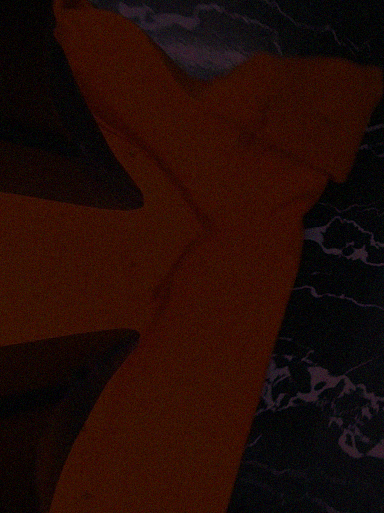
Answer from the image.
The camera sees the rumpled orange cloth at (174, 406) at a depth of 29.3cm.
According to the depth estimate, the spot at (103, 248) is 28.3cm from the camera.
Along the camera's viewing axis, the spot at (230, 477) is 29.4cm out.
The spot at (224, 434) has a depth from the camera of 28.7cm.
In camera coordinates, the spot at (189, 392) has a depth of 28.8cm.
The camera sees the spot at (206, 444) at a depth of 29.2cm.
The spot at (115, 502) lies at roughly 32.5cm from the camera.
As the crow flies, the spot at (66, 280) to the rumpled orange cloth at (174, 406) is 12.4cm.
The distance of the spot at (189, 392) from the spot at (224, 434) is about 4.1cm.
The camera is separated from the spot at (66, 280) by 29.6cm.
